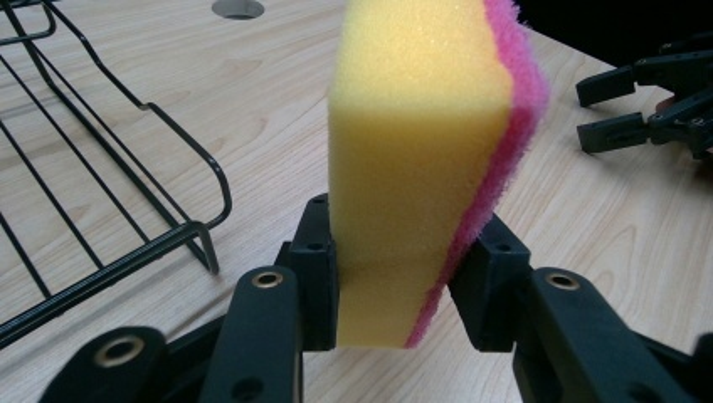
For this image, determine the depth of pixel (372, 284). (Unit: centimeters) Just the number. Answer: 8.3
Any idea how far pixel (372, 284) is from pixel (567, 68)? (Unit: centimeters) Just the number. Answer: 38.8
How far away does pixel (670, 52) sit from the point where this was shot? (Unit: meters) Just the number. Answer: 0.284
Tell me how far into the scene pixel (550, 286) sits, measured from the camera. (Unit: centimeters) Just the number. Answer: 6.8
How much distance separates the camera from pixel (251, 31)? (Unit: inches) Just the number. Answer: 12.9
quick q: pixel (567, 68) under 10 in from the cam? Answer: No.
